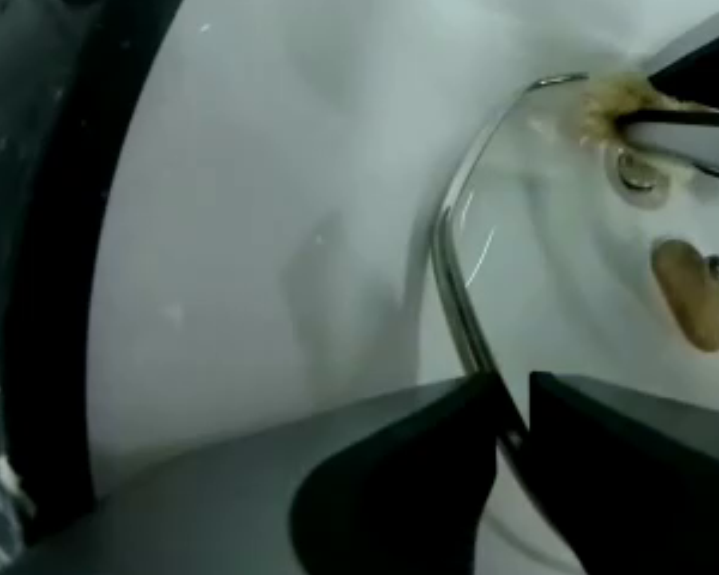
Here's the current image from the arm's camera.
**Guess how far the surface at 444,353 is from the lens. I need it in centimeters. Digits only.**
13.7

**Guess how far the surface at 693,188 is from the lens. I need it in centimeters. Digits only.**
18.4

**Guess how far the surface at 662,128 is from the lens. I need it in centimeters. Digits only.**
12.4

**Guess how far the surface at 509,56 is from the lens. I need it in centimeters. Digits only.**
18.0

